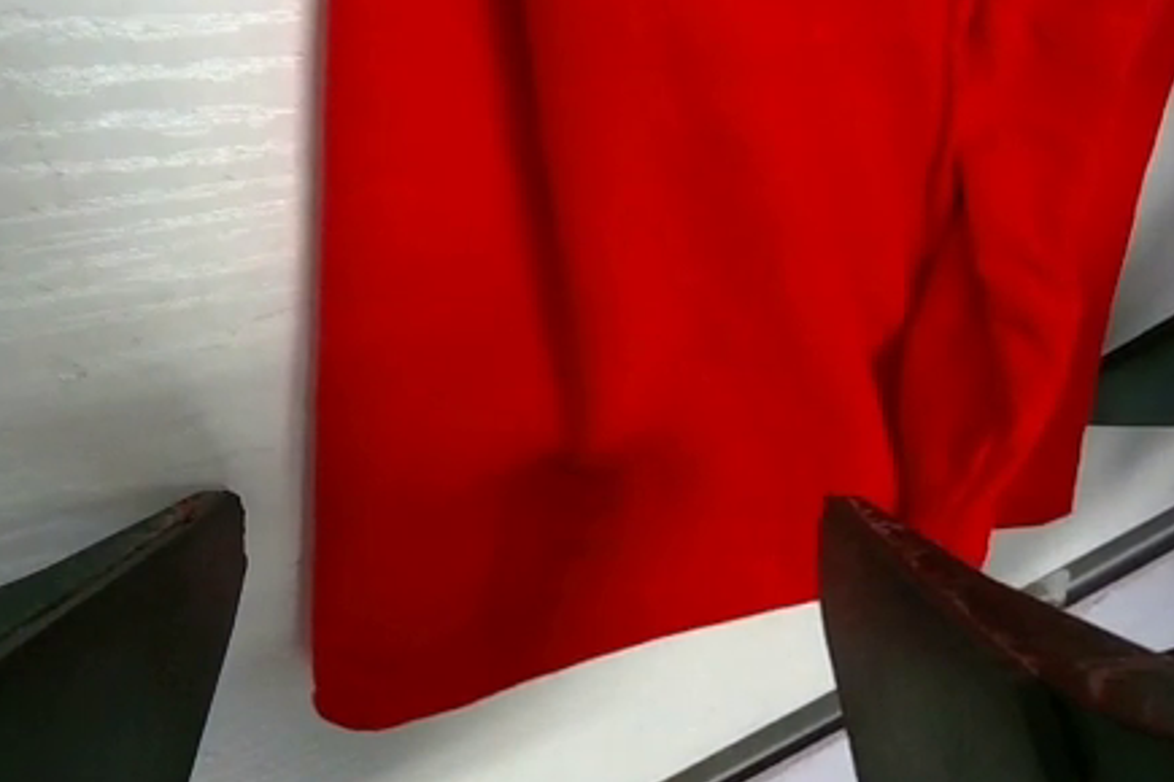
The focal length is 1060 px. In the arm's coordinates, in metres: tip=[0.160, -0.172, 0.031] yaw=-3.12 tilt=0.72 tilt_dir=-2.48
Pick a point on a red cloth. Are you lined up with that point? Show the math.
Red cloth: at (751, 66)
Where the gripper would land if it went straight down: (456, 461)
Error right in the image ≈ 0.055 m
Error up in the image ≈ 0.053 m
Image right, in the arm's axes = (cos(yaw), sin(yaw)) = (cos(-3.12), sin(-3.12)) = (-1.000, -0.022)
Image up, in the arm's axes = (-sin(yaw), cos(yaw)) = (0.022, -1.000)
Move = error right × image right + error up × image up = 0.055 × (-1.000, -0.022) + 0.053 × (0.022, -1.000) = (-0.054, -0.054) m
Target = tip + move = (0.160, -0.172) + (-0.054, -0.054) = (0.106, -0.226) m
Distance to move = √((-0.054)² + (-0.054)²) = 0.076 m
Lined up (within 0.02 m)? 0.076 ≥ 0.02, so no
